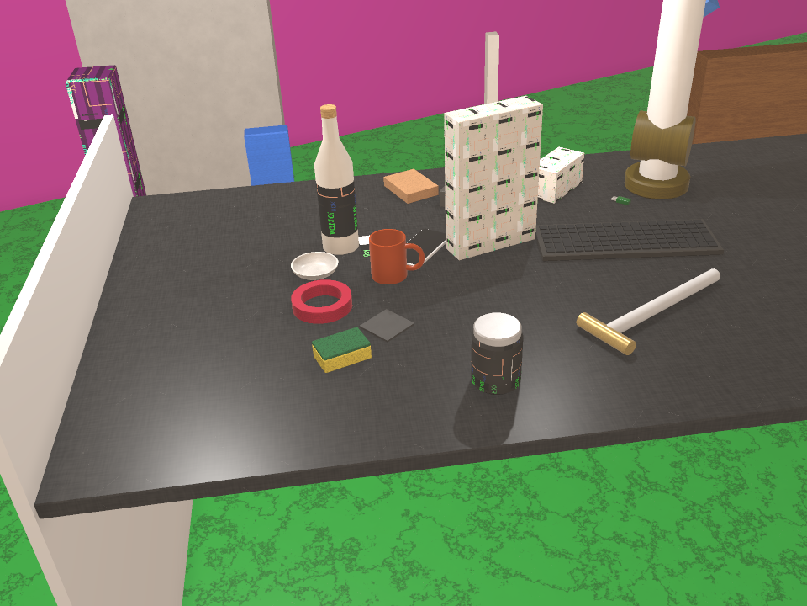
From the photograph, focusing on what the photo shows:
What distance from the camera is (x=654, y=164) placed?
1.815 meters

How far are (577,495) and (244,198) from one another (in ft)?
3.957

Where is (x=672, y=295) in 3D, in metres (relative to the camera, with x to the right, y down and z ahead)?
(0.484, -0.014, 1.461)

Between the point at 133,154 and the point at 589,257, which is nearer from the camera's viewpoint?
the point at 589,257

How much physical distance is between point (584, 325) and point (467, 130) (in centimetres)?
41.4

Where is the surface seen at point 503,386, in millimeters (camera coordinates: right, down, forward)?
(157, 131, 1272)

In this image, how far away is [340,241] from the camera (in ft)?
5.447

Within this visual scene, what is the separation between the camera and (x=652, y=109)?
5.805 feet

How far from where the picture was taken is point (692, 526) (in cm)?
214.3

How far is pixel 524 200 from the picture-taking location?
5.364ft

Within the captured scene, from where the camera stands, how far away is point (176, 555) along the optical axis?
1.996m

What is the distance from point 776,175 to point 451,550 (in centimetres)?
122.0

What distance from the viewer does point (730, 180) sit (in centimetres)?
189.4

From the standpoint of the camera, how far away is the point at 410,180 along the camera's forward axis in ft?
6.249

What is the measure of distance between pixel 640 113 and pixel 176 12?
5.918ft

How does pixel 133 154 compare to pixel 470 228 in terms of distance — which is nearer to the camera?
pixel 470 228

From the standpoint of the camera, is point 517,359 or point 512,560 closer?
point 517,359
